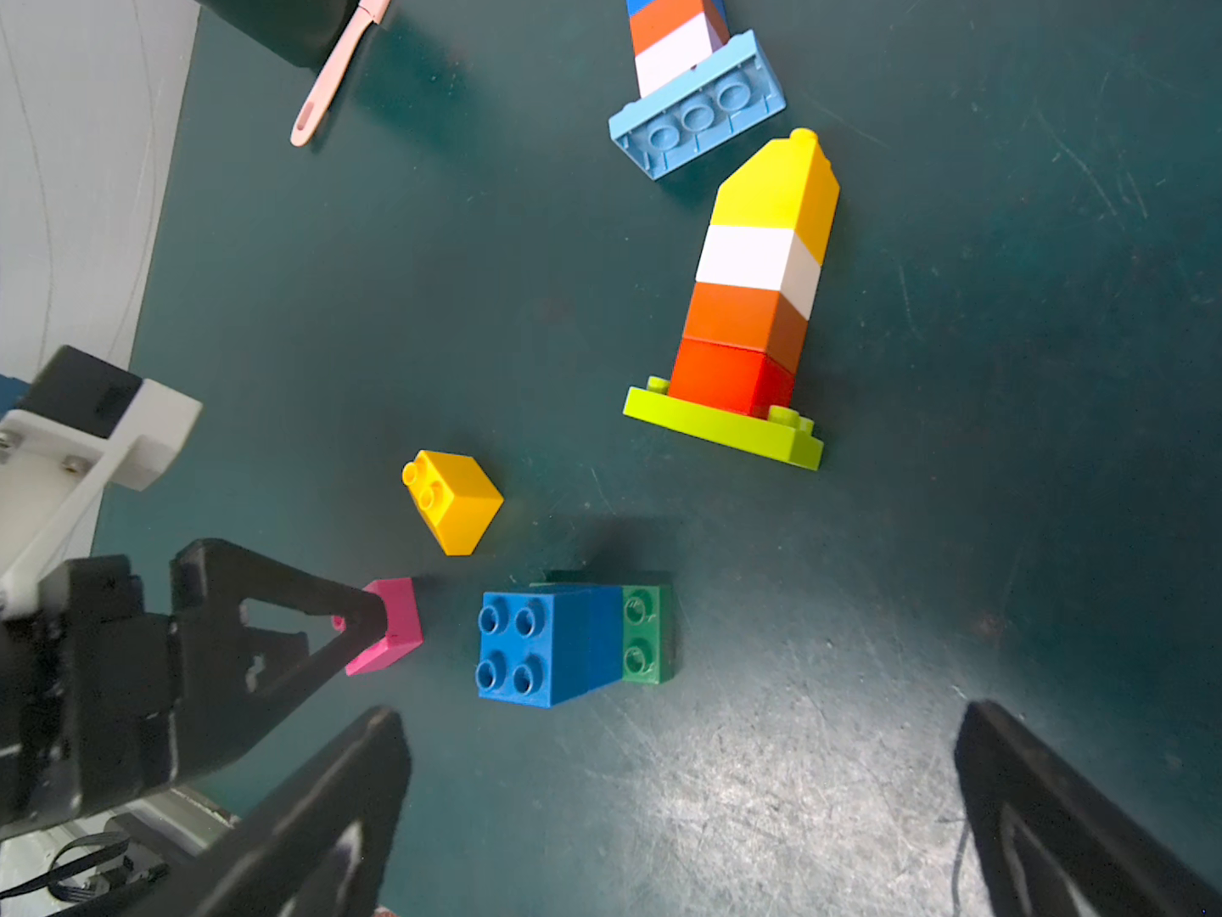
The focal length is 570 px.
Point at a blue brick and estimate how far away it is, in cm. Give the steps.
Position in the image: (552, 630)
Endpoints: (480, 646), (621, 646)
Size in pixels = 621 - 480 = 141 px
True size ~ 4.9 cm
Depth = focal length * true size / size in pixels = 570 * 4.9 / 141 = 19.8 cm
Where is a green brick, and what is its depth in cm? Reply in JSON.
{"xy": [648, 602], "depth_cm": 21.0}
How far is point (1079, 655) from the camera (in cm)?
15.6
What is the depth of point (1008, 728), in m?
0.091
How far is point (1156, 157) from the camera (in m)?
0.167
